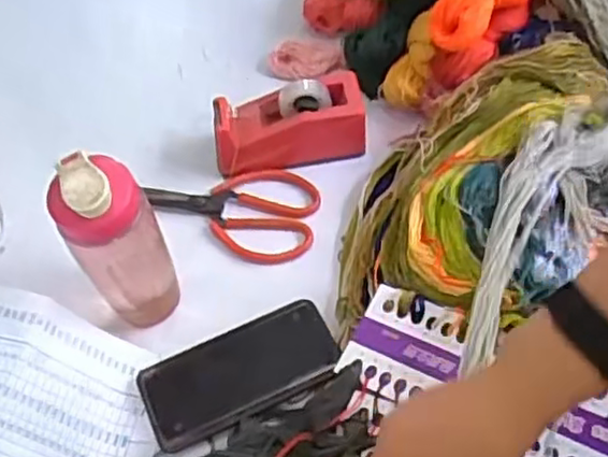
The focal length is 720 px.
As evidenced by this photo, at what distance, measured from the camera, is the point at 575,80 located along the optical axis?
0.677m

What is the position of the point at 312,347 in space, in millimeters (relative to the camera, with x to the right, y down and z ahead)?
(7, 104, 632)

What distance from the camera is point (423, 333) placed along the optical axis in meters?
0.582

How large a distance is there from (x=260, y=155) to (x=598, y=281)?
16.32 inches

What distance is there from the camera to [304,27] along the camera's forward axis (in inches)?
34.96

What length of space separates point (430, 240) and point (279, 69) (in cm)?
31.3

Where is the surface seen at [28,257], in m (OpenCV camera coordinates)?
(-0.274, 0.029, 0.728)

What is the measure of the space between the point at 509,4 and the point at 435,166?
176 millimetres

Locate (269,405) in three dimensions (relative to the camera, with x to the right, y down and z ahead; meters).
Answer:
(-0.029, 0.148, 0.604)

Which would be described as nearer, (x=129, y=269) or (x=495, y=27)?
(x=129, y=269)

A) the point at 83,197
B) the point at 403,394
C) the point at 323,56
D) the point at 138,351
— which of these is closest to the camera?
the point at 83,197

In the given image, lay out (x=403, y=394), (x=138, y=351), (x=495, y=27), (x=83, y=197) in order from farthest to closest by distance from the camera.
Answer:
(x=495, y=27), (x=138, y=351), (x=403, y=394), (x=83, y=197)

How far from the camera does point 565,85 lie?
0.674 meters

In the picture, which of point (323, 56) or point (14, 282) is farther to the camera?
point (323, 56)

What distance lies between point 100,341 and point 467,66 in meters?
0.434

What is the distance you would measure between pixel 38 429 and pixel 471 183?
410 millimetres

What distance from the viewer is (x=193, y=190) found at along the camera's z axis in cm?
74.5

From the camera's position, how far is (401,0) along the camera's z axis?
795 mm

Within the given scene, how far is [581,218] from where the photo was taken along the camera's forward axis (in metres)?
0.605

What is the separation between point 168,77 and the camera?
84.6 cm

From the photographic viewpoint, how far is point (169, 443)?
23.37 inches

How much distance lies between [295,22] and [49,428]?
0.552m
